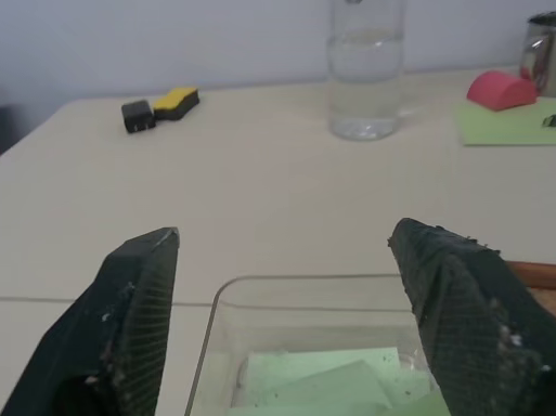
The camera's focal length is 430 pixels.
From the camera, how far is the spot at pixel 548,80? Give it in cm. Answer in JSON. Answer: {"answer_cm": 47.7}
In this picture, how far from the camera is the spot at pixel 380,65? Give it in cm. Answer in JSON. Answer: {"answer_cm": 41.0}
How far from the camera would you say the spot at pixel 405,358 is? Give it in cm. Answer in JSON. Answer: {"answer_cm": 21.9}
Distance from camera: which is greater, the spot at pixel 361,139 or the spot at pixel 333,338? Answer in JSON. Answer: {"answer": "spot at pixel 361,139"}
